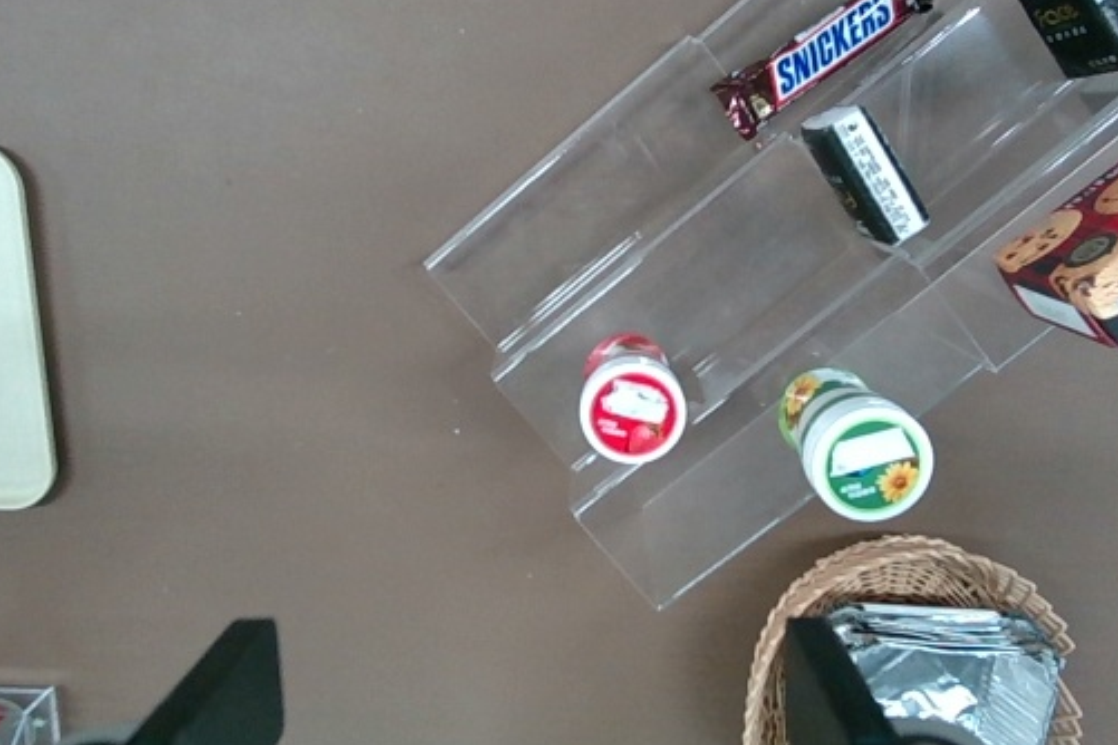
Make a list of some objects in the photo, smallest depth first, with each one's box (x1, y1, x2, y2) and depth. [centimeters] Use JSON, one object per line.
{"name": "white round container", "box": [779, 368, 933, 522], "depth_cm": 36.6}
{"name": "white round container", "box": [578, 335, 687, 464], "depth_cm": 39.6}
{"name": "chocolate candy bar", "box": [801, 107, 928, 245], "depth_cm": 42.9}
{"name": "clear plastic bin", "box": [571, 261, 989, 607], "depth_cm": 57.6}

